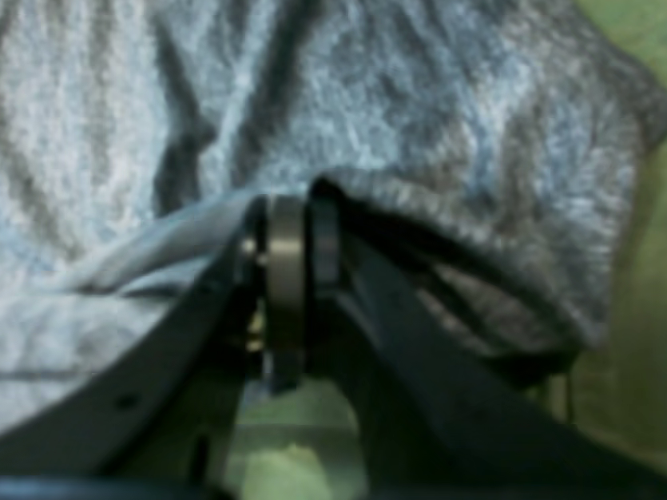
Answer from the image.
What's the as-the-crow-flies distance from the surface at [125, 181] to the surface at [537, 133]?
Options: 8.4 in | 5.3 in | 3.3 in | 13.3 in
5.3 in
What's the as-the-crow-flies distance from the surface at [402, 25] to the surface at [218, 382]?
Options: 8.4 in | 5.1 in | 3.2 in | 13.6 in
5.1 in
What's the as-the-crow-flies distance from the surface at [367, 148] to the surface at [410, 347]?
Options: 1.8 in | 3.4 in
3.4 in
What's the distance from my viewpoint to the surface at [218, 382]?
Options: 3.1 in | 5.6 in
3.1 in
